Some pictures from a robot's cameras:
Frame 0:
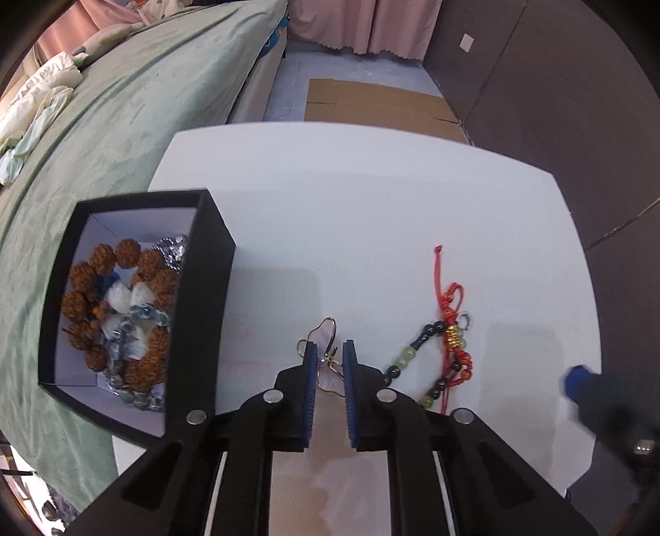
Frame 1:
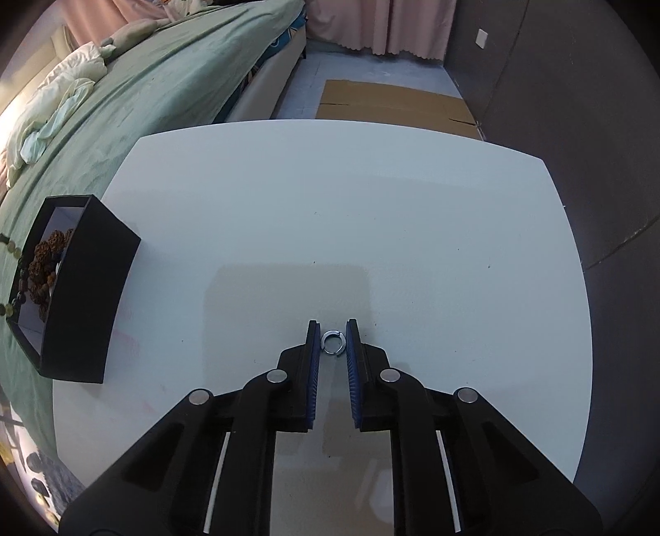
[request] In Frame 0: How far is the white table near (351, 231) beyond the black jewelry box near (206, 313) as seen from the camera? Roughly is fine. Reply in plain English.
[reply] Something like 50mm.
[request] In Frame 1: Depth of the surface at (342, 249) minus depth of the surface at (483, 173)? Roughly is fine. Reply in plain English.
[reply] Just about -23mm.
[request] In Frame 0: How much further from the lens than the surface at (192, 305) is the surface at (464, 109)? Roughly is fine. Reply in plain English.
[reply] 721mm.
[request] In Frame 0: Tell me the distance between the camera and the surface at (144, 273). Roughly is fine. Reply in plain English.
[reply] Looks like 120mm.
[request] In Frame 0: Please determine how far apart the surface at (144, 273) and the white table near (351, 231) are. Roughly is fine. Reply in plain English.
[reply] I get 133mm.
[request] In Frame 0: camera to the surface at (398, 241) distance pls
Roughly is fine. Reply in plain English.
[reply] That's 164mm.
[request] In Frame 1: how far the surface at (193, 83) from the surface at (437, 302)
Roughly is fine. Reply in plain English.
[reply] Straight line: 461mm.
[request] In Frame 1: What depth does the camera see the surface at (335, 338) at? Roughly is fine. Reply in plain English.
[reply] 123mm from the camera.
